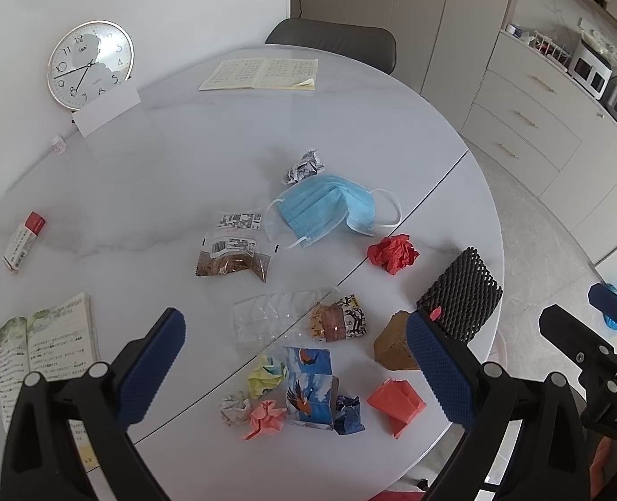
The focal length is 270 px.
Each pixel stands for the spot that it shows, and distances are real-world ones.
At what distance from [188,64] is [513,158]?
2071mm

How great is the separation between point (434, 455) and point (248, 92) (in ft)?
4.749

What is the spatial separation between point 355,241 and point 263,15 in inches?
36.44

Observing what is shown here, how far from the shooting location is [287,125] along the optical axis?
513 mm

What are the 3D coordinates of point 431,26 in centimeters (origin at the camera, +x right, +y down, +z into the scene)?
(88.1, -151.7, 125.5)

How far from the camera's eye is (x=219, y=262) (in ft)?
1.113

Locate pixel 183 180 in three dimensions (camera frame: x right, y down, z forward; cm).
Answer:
(-21.8, -12.3, 43.2)

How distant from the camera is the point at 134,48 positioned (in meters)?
0.485

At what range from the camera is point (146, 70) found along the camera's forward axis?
573mm

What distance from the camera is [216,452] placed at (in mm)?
244

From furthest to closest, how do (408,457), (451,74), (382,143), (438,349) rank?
1. (451,74)
2. (382,143)
3. (408,457)
4. (438,349)

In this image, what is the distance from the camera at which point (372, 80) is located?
64.1 cm

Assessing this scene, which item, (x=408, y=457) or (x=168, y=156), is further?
(x=168, y=156)

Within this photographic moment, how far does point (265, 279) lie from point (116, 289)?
0.230m

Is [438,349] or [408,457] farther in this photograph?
[408,457]

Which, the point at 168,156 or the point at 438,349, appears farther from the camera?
the point at 168,156

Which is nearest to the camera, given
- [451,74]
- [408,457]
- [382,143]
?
[408,457]

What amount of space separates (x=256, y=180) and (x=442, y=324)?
1.164 ft

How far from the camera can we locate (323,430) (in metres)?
0.268

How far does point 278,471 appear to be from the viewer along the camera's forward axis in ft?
0.785

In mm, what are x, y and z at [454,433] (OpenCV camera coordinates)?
(645, 796, 862)

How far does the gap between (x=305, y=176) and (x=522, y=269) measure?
1554 millimetres

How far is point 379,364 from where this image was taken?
0.308 m
